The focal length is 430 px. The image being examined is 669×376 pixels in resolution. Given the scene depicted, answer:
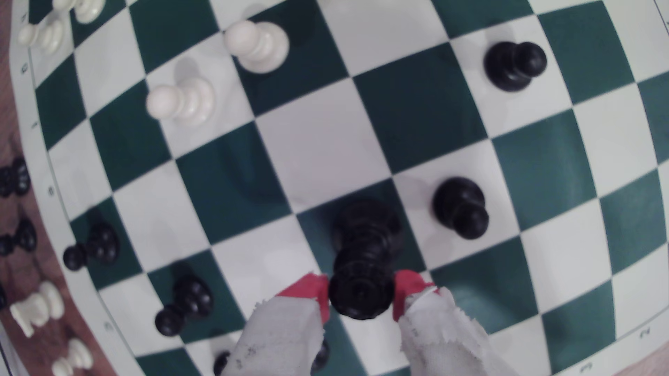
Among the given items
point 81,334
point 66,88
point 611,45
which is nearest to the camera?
point 611,45

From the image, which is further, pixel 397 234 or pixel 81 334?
pixel 81 334

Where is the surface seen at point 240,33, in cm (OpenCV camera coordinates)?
(-3.3, -4.8, 11.5)

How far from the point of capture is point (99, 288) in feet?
0.56

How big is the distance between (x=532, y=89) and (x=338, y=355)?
0.13 metres

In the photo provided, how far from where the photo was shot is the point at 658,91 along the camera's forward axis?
132 millimetres

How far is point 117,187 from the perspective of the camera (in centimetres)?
15.9

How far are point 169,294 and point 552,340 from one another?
0.17 m

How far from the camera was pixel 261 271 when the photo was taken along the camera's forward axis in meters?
0.16

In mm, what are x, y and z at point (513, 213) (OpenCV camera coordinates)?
(59, 6, 148)

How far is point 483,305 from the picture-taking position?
0.16 metres

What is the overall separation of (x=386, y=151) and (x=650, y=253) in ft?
0.42

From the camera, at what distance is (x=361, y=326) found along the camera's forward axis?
16.1 cm

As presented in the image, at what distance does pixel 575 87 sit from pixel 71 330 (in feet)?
0.89

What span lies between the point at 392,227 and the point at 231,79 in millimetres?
78

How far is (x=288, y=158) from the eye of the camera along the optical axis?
151 millimetres

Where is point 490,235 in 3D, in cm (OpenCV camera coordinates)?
(5.1, 1.4, 15.0)

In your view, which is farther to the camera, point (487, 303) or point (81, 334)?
point (81, 334)

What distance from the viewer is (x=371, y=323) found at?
0.16 meters

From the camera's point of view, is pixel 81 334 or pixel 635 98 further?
pixel 81 334

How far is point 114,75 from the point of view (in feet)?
0.49

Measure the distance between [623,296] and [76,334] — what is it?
0.28 meters

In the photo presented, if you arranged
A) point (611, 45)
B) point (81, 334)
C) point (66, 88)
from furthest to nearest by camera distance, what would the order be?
point (81, 334), point (66, 88), point (611, 45)
